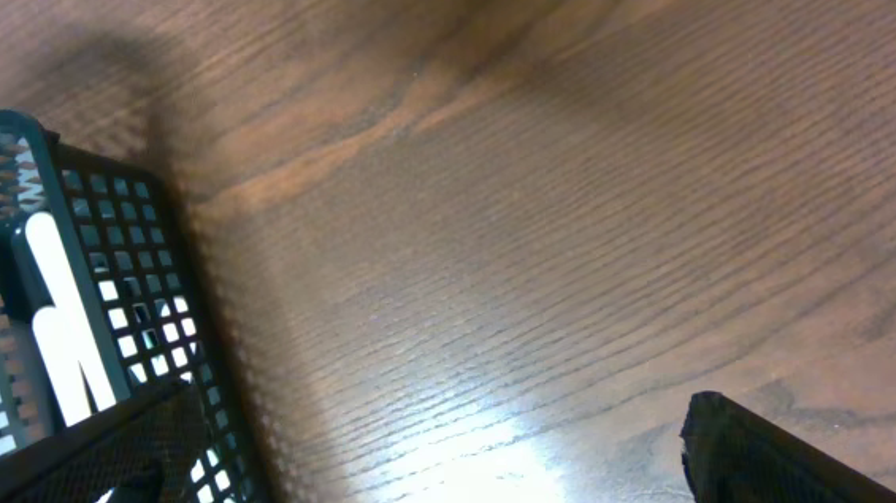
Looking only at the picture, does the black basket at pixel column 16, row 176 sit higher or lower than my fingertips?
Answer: higher
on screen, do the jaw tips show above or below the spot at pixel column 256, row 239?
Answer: below
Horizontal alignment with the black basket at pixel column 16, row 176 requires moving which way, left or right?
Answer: left
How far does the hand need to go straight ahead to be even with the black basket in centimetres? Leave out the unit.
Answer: 15
